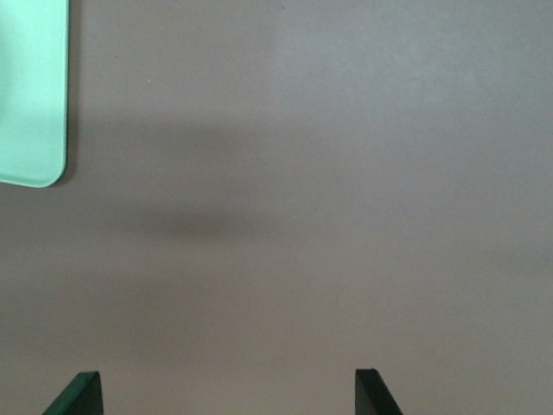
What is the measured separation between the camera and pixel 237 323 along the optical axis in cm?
52.4

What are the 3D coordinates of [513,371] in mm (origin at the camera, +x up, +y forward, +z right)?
(-197, 521, 285)

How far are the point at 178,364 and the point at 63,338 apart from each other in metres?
0.155

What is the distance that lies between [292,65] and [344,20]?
0.065 m

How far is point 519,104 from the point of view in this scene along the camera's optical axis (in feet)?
1.437

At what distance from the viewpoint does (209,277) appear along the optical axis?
50.9cm

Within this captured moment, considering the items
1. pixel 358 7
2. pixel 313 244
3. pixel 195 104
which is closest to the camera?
pixel 358 7

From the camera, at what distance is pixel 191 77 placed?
447 millimetres

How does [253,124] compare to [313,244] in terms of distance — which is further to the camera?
[313,244]

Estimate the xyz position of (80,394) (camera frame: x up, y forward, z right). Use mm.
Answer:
(-57, 127, -60)

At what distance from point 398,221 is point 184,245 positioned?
9.63 inches

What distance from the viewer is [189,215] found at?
489 mm

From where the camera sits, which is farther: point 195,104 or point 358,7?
point 195,104

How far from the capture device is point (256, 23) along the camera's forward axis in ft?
1.411

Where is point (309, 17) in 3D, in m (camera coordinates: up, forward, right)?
(0.186, 0.426, 0.032)

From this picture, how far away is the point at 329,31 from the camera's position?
1.406 feet

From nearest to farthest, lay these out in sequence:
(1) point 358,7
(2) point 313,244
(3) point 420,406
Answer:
(1) point 358,7
(2) point 313,244
(3) point 420,406

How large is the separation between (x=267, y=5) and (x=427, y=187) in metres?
0.248

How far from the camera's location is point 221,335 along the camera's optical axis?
530 millimetres

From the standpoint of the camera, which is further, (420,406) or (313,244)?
(420,406)

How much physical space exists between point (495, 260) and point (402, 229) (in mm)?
110

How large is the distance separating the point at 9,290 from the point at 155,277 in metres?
0.197

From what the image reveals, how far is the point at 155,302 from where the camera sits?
1.713 feet
